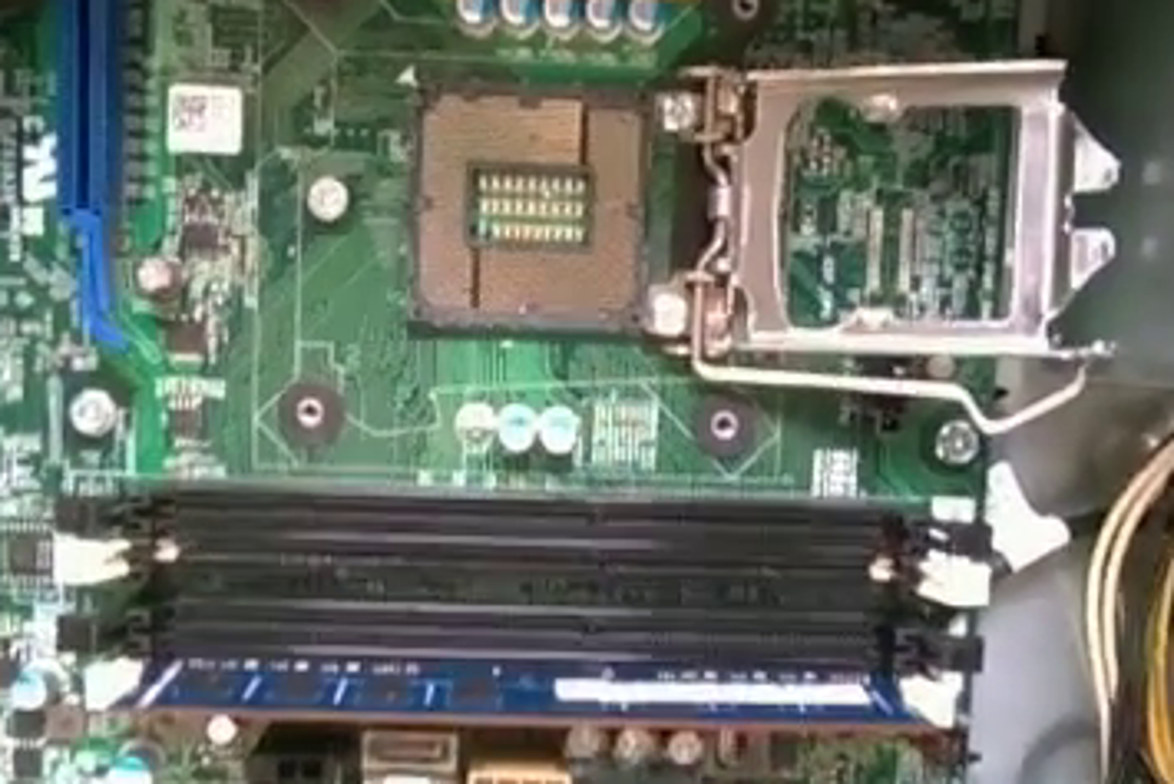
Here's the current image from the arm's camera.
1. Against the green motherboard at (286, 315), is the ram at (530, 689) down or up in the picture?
down
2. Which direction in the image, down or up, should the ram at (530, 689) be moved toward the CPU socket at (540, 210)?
up
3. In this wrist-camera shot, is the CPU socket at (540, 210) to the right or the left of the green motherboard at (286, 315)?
right
